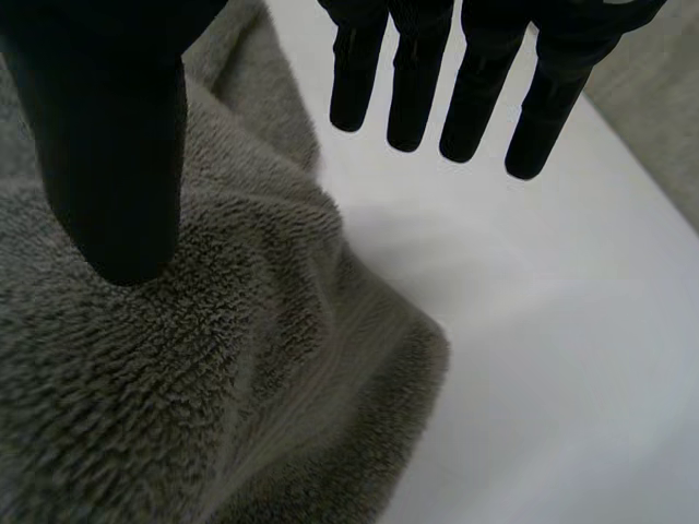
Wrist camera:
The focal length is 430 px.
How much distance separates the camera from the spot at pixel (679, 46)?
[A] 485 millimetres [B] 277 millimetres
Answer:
A
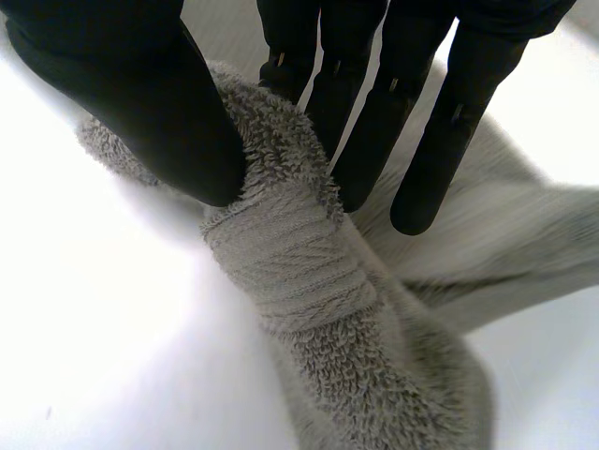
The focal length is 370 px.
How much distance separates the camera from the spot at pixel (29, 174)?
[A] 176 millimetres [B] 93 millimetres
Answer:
A
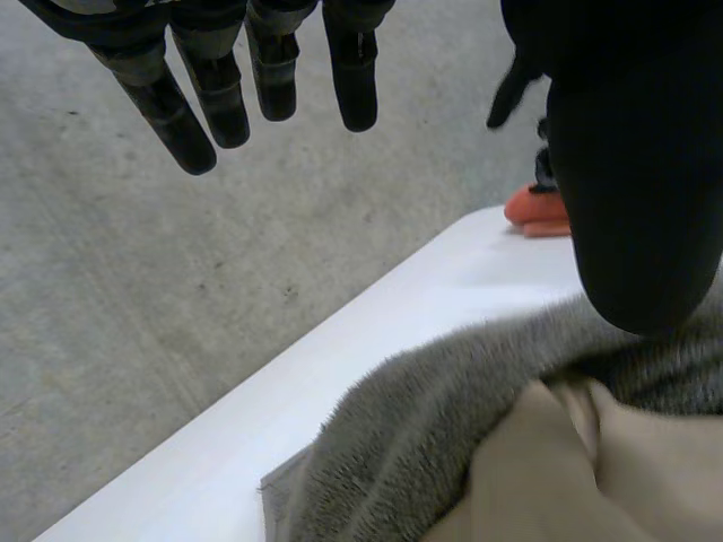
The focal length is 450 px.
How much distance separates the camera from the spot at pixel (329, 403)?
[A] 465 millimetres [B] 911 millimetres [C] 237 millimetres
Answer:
A
